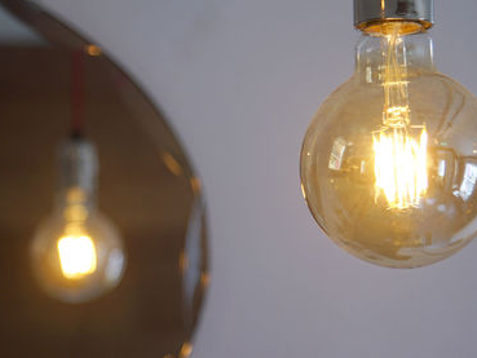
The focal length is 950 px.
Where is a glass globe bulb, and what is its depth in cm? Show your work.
Position in the image: (401, 155)
Edges: (393, 21), (406, 266)
Span in pixels = √((406 − 393)² + (266 − 21)²) = 245 px
Real span ≈ 11.2 cm
Distance from the camera = focal length × real span ÷ span in pixels = 950 × 11.2 ÷ 245 = 43.4 cm
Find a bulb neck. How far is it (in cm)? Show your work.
Position in the image: (393, 52)
Edges: (356, 57), (432, 47)
Span in pixels = √((432 − 356)² + (57 − 47)²) = 77 px
Real span ≈ 3.7 cm
Distance from the camera = focal length × real span ÷ span in pixels = 950 × 3.7 ÷ 77 = 45.6 cm
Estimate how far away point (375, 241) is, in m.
0.43
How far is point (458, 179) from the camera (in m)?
0.42
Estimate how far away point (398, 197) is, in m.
0.43
